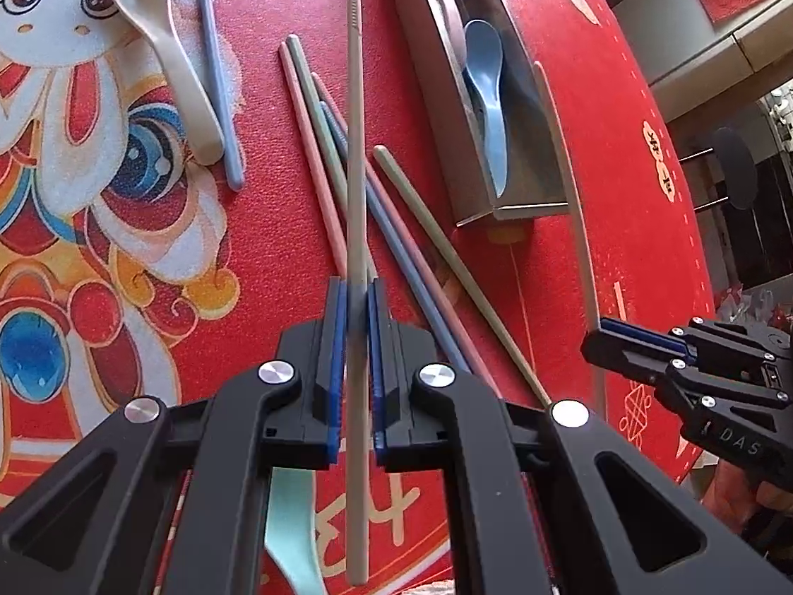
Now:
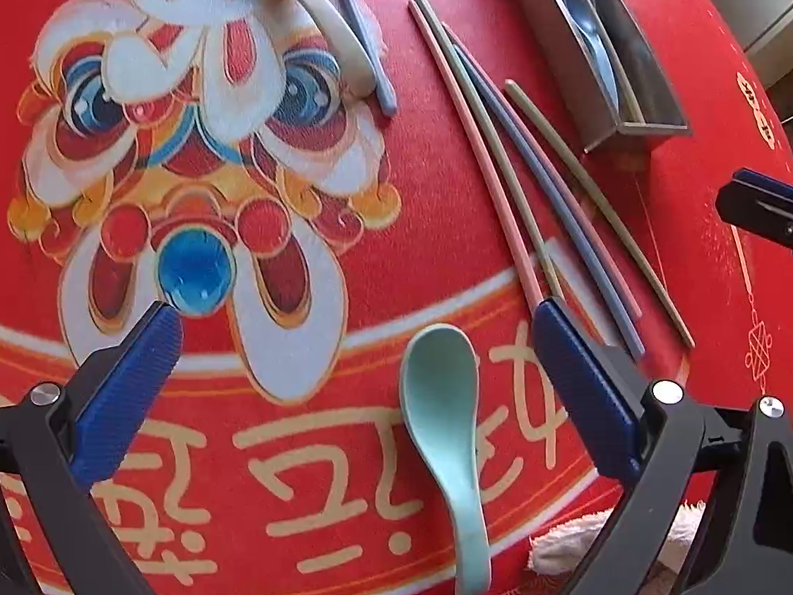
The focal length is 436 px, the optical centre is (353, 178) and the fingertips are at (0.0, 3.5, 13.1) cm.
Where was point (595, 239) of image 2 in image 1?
[455, 323]
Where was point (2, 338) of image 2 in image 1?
out of view
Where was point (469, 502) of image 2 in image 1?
[311, 581]
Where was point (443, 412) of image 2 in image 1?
[279, 501]
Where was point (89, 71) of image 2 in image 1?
out of view
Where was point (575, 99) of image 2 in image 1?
[452, 167]
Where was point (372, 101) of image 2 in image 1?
[218, 171]
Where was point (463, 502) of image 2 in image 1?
[305, 581]
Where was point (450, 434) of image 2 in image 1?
[287, 521]
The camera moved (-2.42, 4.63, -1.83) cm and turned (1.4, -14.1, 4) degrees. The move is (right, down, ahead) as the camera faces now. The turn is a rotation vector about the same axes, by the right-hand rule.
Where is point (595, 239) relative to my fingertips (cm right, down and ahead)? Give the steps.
Same point in image 1: (455, 323)
Lens distortion: large, but it mostly cancels out here
With the camera's turn undone = (455, 323) rotated by (-1.4, 14.1, -4) degrees = (591, 338)
Shift in y = 338 − 239 = 99 px
Pixels from centre = 338 − 178 = 160 px
Depth = (focal length × move down − pixels from centre × move ahead) / shift = (436 × 4.63 − 160 × (-1.83)) / 99 = (2018.68 − (-292.8)) / 99 = 2311.48 / 99 = 23.3 cm
Right of the camera ≈ 14.6 cm
Down from the camera ≈ 3.7 cm
From the fingertips = (right, down, depth) − fingertips = (14.6, 3.7, 23.3) − (0.0, 3.5, 13.1) = (14.6, 0.2, 10.2) cm
Between the fingers? no
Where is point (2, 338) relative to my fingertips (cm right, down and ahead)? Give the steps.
Same point in image 1: out of view, so can't triangulate
Depth ≈ 14.2 cm
Right of the camera ≈ -16.3 cm
Down from the camera ≈ 7.4 cm
From the fingertips = (right, down, depth) − fingertips = (-16.3, 7.4, 14.2) − (0.0, 3.5, 13.1) = (-16.3, 3.9, 1.1) cm
Between the fingers? no
